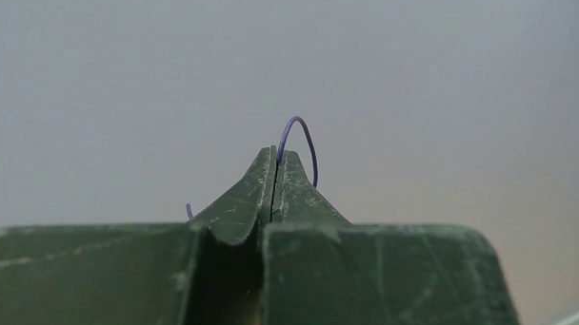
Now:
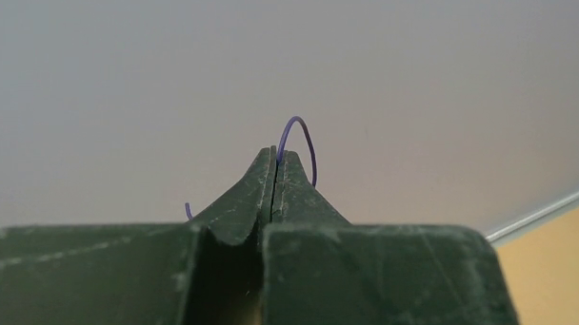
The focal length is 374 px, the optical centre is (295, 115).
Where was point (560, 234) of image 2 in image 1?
out of view
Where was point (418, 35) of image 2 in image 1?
[420, 165]
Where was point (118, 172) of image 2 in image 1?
hidden
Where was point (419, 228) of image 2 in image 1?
on the gripper
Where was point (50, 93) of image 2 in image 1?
[98, 212]
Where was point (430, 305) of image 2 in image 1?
on the gripper
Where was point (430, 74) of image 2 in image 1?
[432, 199]
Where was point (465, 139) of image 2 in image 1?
hidden
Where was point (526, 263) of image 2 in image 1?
out of view
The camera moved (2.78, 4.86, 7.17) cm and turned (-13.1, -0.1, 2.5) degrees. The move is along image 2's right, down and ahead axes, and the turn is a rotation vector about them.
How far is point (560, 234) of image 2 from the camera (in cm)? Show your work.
Same point in image 1: out of view, so can't triangulate
Depth by eye ≈ 68.6 cm
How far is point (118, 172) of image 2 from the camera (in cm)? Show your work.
Same point in image 1: hidden, so can't triangulate
Depth by eye ≈ 46.9 cm
